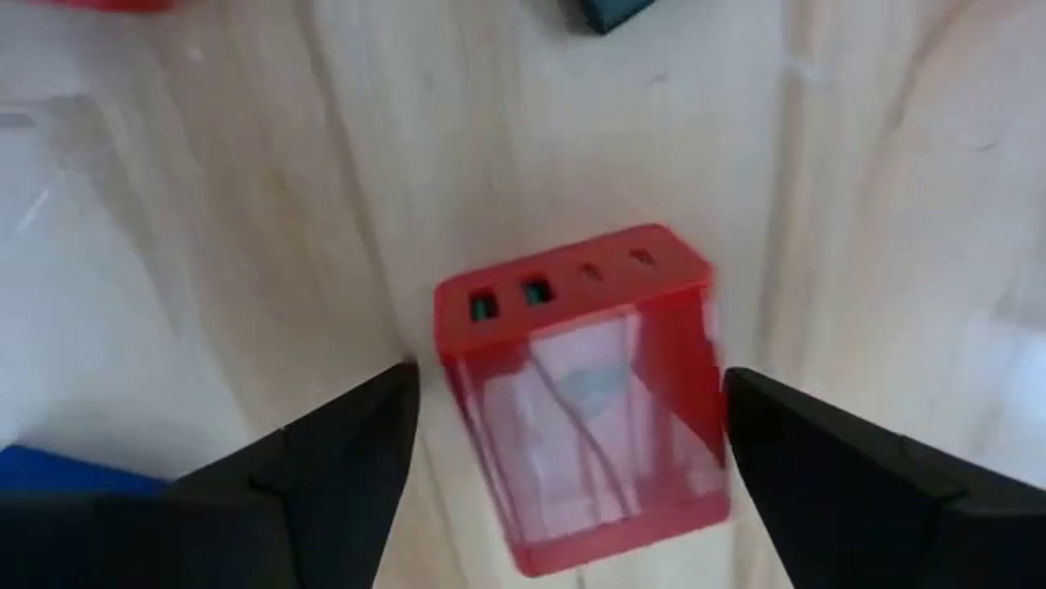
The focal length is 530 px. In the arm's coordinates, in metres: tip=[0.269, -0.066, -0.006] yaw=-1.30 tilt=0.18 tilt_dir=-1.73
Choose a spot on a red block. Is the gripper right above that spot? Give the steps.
Red block: pixel (581, 401)
Spot straight below the gripper: (575, 388)
Offset right in the picture ≈ -0.005 m
Offset up in the picture ≈ 0.012 m (as if seen from straight overhead; perspective puts the point's pixel below the landing spot)
Picture right, in the arm's axes = (cos(yaw), sin(yaw)) = (cos(-1.30), sin(-1.30)) = (0.267, -0.964)
Picture up, in the arm's axes = (-sin(yaw), cos(yaw)) = (0.964, 0.267)
Move = offset right × picture right + offset up × picture up = -0.005 × (0.267, -0.964) + 0.012 × (0.964, 0.267) = (0.010, 0.008) m
New position = tip + move = (0.269, -0.066) + (0.010, 0.008) = (0.279, -0.058) m
Length of the move = √(0.010² + 0.008²) = 0.013 m
Lined up (within 0.02 m)? 0.013 < 0.02, so yes
